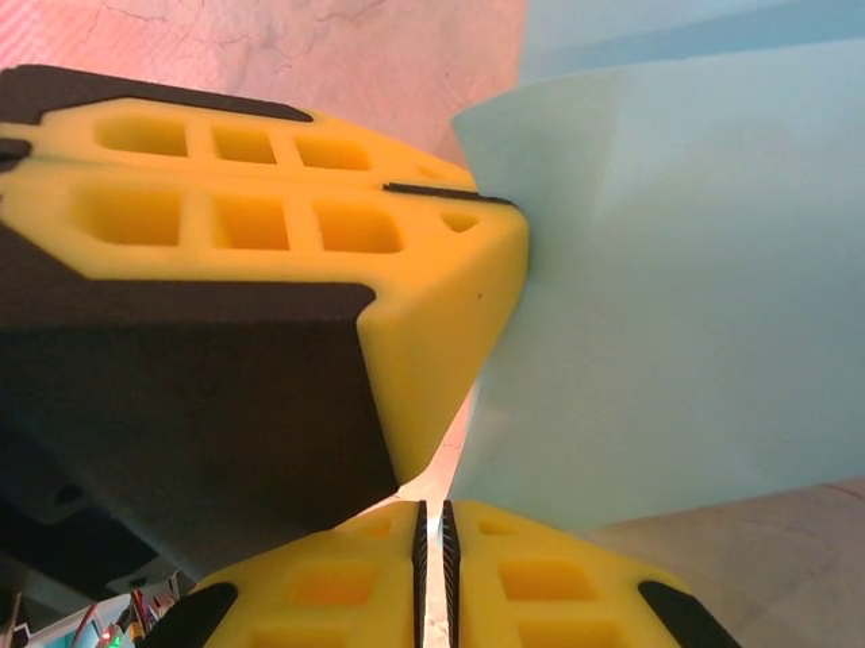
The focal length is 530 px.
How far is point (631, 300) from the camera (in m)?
0.076
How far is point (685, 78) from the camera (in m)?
0.062
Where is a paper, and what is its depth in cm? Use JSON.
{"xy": [677, 365], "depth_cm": 7.4}
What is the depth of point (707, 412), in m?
0.073
